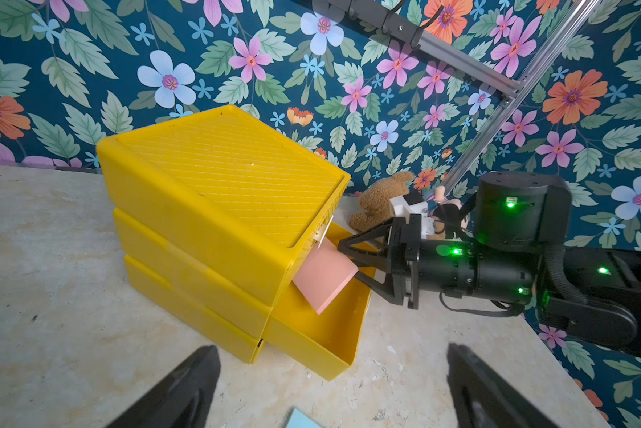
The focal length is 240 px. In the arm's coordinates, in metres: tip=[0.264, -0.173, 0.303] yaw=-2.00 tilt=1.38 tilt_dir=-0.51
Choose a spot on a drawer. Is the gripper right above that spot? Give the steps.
Drawer: pixel (321, 351)
Spot straight below the gripper: below the picture
Gap right in the picture ≈ 0.046 m
Gap up in the picture ≈ 0.079 m
Picture right, in the arm's axes = (cos(yaw), sin(yaw)) = (cos(-2.00), sin(-2.00)) = (-0.416, -0.909)
Picture up, in the arm's axes = (-sin(yaw), cos(yaw)) = (0.909, -0.416)
Move = gap right × picture right + gap up × picture up = 0.046 × (-0.416, -0.909) + 0.079 × (0.909, -0.416) = (0.053, -0.075) m
New position = tip + move = (0.264, -0.173) + (0.053, -0.075) = (0.317, -0.248) m
Distance to move = √(0.053² + (-0.075)²) = 0.092 m
Lined up (within 0.02 m)? 0.092 ≥ 0.02, so no
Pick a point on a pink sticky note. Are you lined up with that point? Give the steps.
Pink sticky note: pixel (324, 278)
Spot straight below the gripper: below the picture
Gap right in the picture ≈ 0.034 m
Gap up in the picture ≈ 0.140 m
Picture right, in the arm's axes = (cos(yaw), sin(yaw)) = (cos(-2.00), sin(-2.00)) = (-0.416, -0.909)
Picture up, in the arm's axes = (-sin(yaw), cos(yaw)) = (0.909, -0.416)
Move = gap right × picture right + gap up × picture up = 0.034 × (-0.416, -0.909) + 0.140 × (0.909, -0.416) = (0.113, -0.089) m
New position = tip + move = (0.264, -0.173) + (0.113, -0.089) = (0.377, -0.262) m
Distance to move = √(0.113² + (-0.089)²) = 0.144 m
Lined up (within 0.02 m)? 0.144 ≥ 0.02, so no
